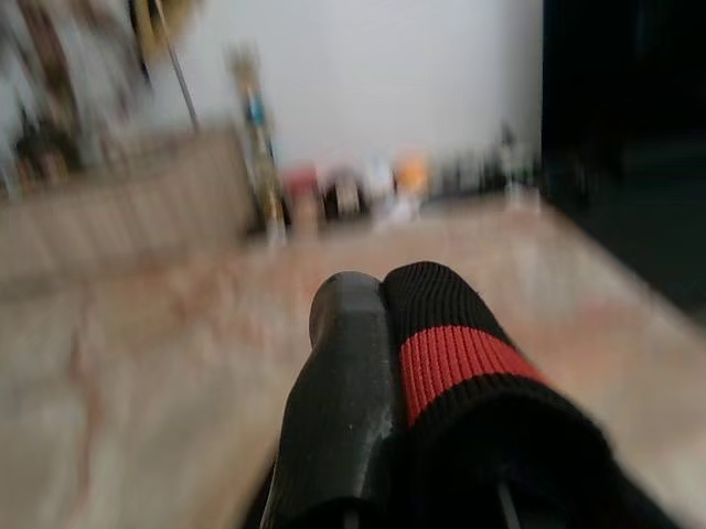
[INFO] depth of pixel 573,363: 352 mm
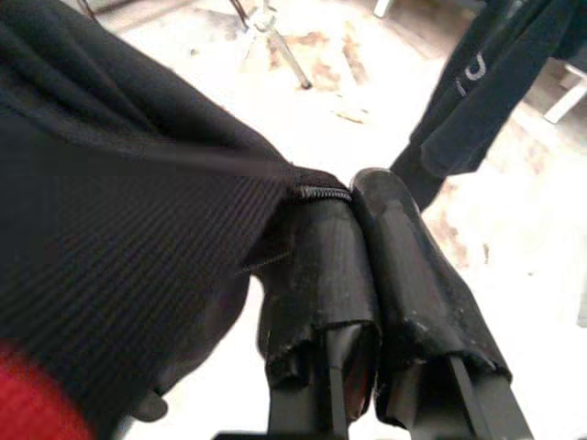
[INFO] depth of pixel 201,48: 1120 mm
